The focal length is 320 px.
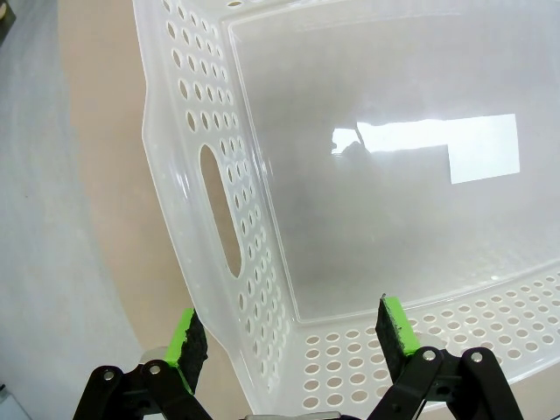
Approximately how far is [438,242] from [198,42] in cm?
16.5

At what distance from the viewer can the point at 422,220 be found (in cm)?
16.7

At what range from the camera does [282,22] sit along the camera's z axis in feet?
0.477

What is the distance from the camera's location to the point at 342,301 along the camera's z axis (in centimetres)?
18.6

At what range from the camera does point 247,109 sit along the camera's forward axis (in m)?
0.161

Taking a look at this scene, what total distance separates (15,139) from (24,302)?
0.159m

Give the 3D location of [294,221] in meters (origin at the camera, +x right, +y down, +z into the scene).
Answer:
(0.008, 0.004, 0.175)

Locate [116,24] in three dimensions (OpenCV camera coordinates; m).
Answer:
(-0.100, -0.117, 0.153)

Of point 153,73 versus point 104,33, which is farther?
point 104,33

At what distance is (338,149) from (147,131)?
10.0cm

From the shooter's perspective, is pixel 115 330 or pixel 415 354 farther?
pixel 115 330

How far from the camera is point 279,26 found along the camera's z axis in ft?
0.479

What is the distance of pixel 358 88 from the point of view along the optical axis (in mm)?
151

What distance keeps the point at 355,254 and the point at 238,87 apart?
0.112m

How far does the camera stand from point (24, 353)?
260 mm

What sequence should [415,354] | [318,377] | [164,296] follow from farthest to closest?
[164,296] > [318,377] > [415,354]

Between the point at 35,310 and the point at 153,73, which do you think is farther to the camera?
the point at 35,310

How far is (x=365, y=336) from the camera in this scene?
0.565ft

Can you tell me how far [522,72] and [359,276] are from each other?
0.529ft

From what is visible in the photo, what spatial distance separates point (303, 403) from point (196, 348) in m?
0.062

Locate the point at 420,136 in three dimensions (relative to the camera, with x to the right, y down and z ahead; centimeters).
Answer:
(7.5, -4.2, 15.4)

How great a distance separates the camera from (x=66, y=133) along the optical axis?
6.94 inches

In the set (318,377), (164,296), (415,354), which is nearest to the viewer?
(415,354)
